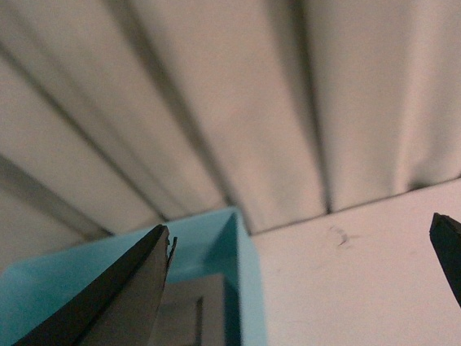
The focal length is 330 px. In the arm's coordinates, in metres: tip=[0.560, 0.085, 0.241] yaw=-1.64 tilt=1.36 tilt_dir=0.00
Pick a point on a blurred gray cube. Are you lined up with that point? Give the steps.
Blurred gray cube: at (190, 315)
Where the gripper would land if lowered straight down: below the picture
Error right in the picture ≈ -0.151 m
Error up in the picture ≈ 0.069 m
Picture right, in the arm's axes = (cos(yaw), sin(yaw)) = (cos(-1.64), sin(-1.64)) = (-0.069, -0.998)
Picture up, in the arm's axes = (-sin(yaw), cos(yaw)) = (0.998, -0.069)
Move = error right × picture right + error up × picture up = -0.151 × (-0.069, -0.998) + 0.069 × (0.998, -0.069) = (0.079, 0.146) m
Target = tip + move = (0.560, 0.085) + (0.079, 0.146) = (0.639, 0.231) m
Length of the move = √(0.079² + 0.146²) = 0.166 m
Lined up (within 0.02 m)? 0.166 ≥ 0.02, so no
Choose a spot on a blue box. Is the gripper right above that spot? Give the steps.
Blue box: at (204, 250)
Where the gripper would land if lowered straight down: below the picture
Error right in the picture ≈ -0.167 m
Error up in the picture ≈ 0.167 m
Picture right, in the arm's axes = (cos(yaw), sin(yaw)) = (cos(-1.64), sin(-1.64)) = (-0.069, -0.998)
Picture up, in the arm's axes = (-sin(yaw), cos(yaw)) = (0.998, -0.069)
Move = error right × picture right + error up × picture up = -0.167 × (-0.069, -0.998) + 0.167 × (0.998, -0.069) = (0.178, 0.155) m
Target = tip + move = (0.560, 0.085) + (0.178, 0.155) = (0.738, 0.240) m
Length of the move = √(0.178² + 0.155²) = 0.236 m
Lined up (within 0.02 m)? 0.236 ≥ 0.02, so no
